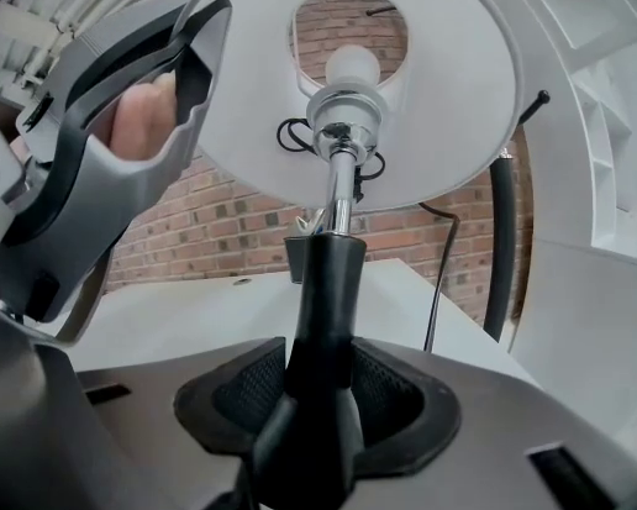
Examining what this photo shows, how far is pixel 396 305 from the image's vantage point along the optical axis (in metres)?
0.309

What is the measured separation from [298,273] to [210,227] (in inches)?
15.70

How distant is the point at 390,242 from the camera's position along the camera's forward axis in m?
0.575

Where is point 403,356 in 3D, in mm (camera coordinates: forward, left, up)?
(81, -41, -49)

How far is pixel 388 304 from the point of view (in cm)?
31.9

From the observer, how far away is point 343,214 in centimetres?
9.6

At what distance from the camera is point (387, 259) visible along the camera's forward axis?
0.564 m

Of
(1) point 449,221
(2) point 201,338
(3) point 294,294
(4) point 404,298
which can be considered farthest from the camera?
(1) point 449,221

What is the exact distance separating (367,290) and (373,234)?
244 mm

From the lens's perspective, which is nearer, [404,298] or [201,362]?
[201,362]

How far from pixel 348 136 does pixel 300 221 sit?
363 mm

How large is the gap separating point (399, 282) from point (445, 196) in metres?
0.364

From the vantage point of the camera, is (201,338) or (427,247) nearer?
(201,338)

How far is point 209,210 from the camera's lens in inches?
23.45

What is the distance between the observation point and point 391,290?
0.365 metres

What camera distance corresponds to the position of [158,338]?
10.86 inches

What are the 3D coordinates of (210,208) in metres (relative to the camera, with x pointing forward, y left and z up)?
(0.593, 0.382, 0.163)

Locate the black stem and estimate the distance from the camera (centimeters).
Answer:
(327, 292), 10.1 centimeters
